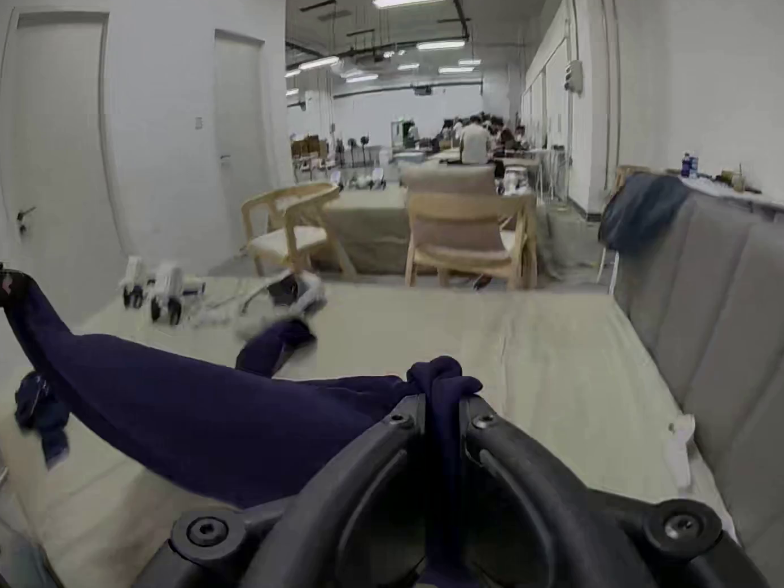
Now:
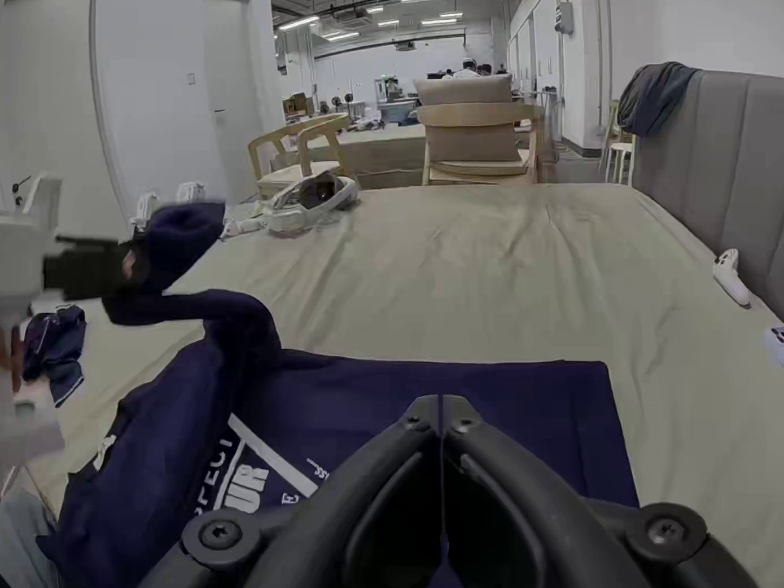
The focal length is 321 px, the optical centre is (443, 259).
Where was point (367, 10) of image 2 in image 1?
[386, 55]
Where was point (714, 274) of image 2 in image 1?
[663, 443]
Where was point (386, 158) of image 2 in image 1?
[379, 226]
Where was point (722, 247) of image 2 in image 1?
[685, 404]
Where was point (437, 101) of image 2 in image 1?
[419, 189]
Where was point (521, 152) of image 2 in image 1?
[507, 240]
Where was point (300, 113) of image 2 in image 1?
[312, 155]
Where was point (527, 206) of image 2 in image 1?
[485, 332]
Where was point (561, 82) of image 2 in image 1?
[569, 142]
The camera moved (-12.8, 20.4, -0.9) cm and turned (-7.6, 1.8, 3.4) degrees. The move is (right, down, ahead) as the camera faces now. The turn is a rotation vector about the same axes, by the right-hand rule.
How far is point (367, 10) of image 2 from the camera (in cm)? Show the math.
Same point in image 1: (386, 55)
Lens distortion: too large to triangulate
Depth ≈ 586.4 cm
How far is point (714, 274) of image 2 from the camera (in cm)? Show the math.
Same point in image 1: (663, 443)
Lens distortion: too large to triangulate
Depth ≈ 45.6 cm
